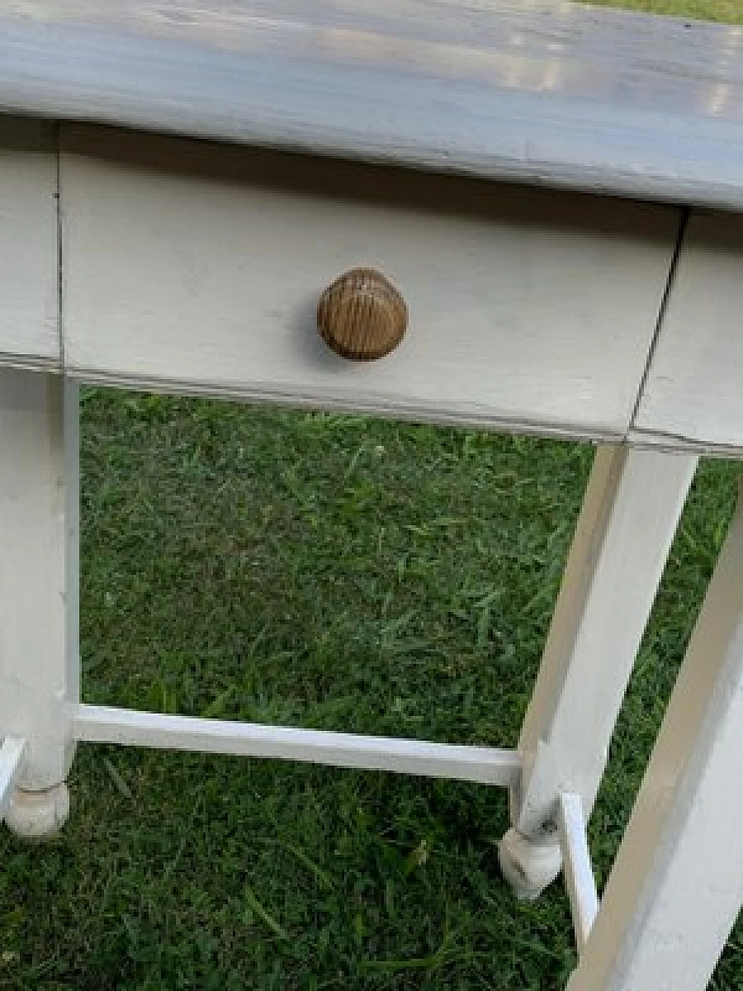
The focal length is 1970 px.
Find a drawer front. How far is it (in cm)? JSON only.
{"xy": [313, 221], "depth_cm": 93.6}
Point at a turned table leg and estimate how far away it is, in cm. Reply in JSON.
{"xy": [590, 647], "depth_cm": 145.9}
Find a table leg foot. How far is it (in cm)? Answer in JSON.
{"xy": [528, 864], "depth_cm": 155.4}
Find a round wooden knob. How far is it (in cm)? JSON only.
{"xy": [361, 315], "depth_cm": 92.7}
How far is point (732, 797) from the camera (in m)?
1.106
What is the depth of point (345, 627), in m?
1.842
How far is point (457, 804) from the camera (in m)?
1.657
